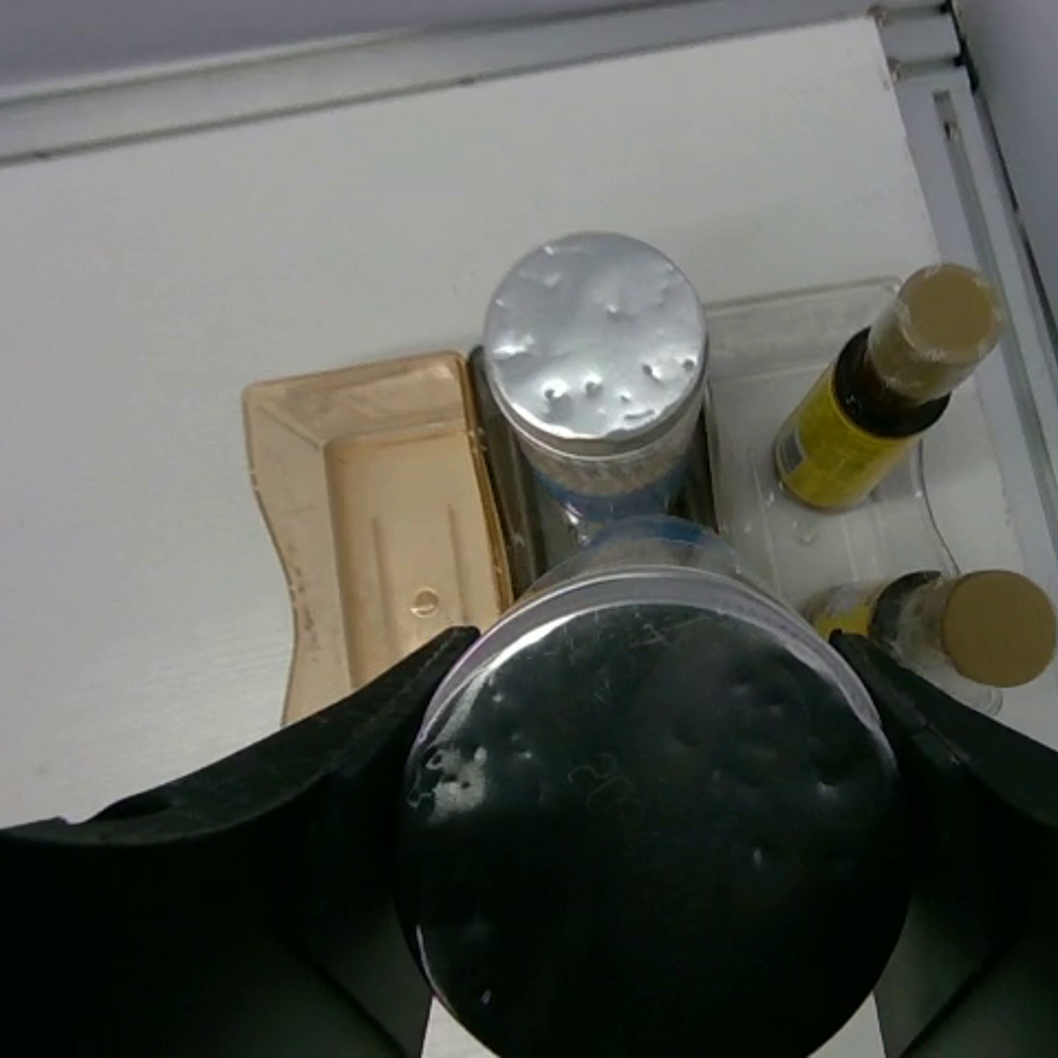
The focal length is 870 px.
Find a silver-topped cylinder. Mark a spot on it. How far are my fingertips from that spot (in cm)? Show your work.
Where the fingertips would meet: pixel (651, 647), depth ≈ 14.9 cm
Silver-topped cylinder: pixel (649, 838), depth ≈ 9.0 cm
Forward = object depth − fingertip depth = 9.0 − 14.9 = -5.9 cm
Right of the fingertips ≈ 0.0 cm
Down from the fingertips ≈ 1.2 cm
Straight-line distance = √(forward² + right² + down²) = √((-5.9)² + 0.0² + 1.2²) = 6.0 cm
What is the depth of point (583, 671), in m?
0.093
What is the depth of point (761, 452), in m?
0.367
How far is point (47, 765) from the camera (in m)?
0.344
